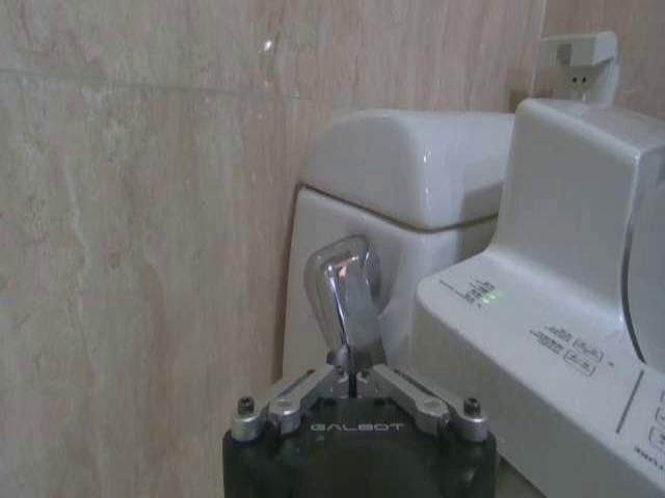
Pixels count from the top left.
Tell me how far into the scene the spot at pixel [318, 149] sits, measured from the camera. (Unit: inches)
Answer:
Roughly 12.6 inches.
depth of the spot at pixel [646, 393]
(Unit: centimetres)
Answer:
Roughly 13.9 centimetres.
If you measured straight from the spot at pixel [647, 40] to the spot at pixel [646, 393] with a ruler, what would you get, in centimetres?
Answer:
Roughly 75.5 centimetres.
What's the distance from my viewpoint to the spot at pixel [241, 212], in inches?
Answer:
Roughly 12.7 inches.
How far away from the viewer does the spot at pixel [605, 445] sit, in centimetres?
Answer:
Roughly 11.6 centimetres.
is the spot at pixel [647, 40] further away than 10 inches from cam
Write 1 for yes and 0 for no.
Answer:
1
